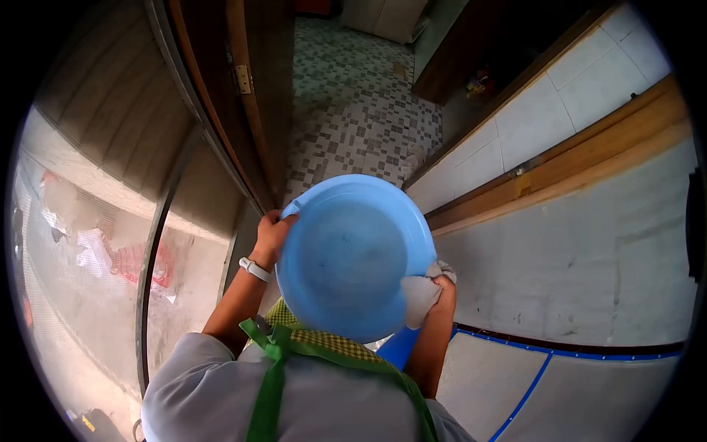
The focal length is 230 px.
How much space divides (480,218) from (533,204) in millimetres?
209

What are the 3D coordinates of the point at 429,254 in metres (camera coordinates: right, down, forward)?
(0.184, 0.081, 0.529)

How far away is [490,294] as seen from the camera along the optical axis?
56.7cm

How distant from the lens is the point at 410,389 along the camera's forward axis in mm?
232

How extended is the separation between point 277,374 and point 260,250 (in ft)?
0.721

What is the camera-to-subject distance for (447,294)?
1.415 feet

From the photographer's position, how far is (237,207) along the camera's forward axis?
2.482 feet

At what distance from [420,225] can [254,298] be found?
0.415 meters

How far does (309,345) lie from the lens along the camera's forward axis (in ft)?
0.851

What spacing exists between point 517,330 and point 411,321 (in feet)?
0.976

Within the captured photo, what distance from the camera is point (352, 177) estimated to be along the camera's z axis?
1.744ft

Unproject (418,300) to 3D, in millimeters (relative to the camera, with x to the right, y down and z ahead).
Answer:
(137, 170, 450)

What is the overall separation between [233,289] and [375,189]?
0.382 meters

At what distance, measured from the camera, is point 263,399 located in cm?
14.8

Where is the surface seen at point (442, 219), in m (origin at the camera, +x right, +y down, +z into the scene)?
(0.359, -0.006, 0.864)

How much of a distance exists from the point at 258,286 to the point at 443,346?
0.361m

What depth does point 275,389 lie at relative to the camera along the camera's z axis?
167 millimetres

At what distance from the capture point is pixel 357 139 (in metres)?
1.574
